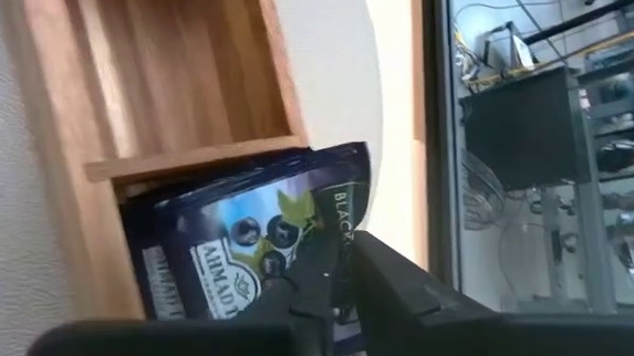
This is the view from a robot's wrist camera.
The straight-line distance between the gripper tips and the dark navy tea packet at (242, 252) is 3 cm.
